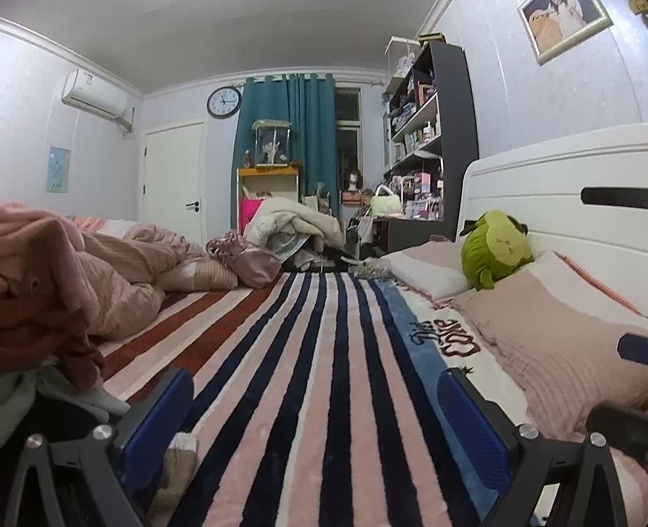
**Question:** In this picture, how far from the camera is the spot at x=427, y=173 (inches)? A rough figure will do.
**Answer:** around 84 in

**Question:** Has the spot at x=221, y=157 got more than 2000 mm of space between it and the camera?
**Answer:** yep

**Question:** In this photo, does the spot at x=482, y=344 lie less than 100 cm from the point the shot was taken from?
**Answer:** yep

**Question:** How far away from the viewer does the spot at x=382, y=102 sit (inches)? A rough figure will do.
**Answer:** around 115 in

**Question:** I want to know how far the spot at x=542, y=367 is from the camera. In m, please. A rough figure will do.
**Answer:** around 0.35 m

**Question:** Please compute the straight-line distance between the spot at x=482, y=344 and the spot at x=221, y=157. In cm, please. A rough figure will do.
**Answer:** around 315 cm

